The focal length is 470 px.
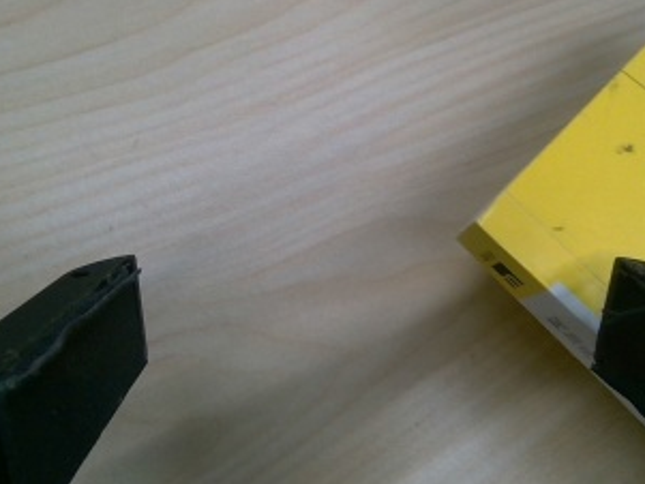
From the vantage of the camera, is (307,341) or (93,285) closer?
(93,285)

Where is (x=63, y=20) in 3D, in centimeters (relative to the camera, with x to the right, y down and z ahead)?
(-8.3, -7.1, 15.0)

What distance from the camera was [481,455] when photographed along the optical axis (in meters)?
0.128

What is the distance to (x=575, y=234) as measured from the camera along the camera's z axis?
0.316 feet

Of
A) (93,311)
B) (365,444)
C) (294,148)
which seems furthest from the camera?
(294,148)

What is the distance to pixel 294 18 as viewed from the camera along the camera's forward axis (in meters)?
0.166

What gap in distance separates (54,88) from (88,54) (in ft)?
0.052

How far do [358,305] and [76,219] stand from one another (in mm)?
84

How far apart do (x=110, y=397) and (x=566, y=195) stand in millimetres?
105

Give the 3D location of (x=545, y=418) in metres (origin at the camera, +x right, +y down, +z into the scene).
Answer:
(0.066, 0.052, 0.135)

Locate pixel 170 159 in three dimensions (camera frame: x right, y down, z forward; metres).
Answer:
(-0.046, -0.025, 0.140)

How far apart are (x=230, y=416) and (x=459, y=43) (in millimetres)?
152

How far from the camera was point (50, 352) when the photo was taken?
0.064m

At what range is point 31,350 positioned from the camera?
0.061 metres

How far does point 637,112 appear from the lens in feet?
0.389

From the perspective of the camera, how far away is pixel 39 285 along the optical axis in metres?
0.123

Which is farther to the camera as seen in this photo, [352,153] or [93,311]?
[352,153]

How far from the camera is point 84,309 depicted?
72mm

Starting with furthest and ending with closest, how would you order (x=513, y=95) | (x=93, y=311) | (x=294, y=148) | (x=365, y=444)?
(x=513, y=95) > (x=294, y=148) > (x=365, y=444) > (x=93, y=311)

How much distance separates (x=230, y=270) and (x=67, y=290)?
0.059 meters

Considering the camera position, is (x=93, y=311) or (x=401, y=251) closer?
(x=93, y=311)

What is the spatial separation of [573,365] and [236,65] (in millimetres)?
144

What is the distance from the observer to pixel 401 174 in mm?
153
